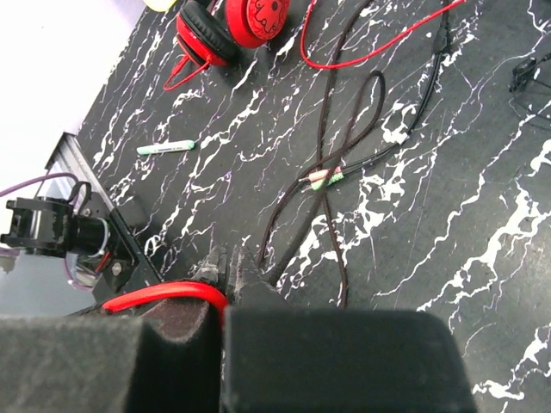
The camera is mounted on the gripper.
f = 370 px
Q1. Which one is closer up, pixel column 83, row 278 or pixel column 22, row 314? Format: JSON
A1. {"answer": "pixel column 83, row 278"}

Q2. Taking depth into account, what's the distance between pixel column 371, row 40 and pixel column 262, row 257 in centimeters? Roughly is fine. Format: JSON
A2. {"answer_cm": 26}

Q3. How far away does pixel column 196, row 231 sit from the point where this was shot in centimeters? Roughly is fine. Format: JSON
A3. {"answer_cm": 49}

